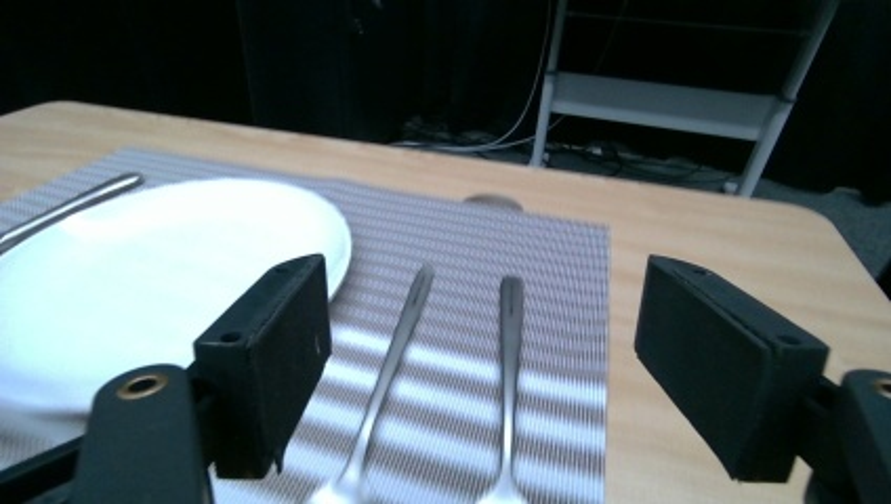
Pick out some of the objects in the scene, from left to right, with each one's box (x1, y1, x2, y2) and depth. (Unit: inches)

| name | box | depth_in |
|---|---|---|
| white plate | [0, 178, 351, 412] | 10.5 |
| gray striped placemat | [0, 149, 609, 502] | 7.8 |
| silver spoon | [0, 172, 143, 254] | 14.5 |
| silver spoon | [477, 277, 525, 504] | 8.3 |
| gray metal shelf | [530, 0, 838, 197] | 57.4 |

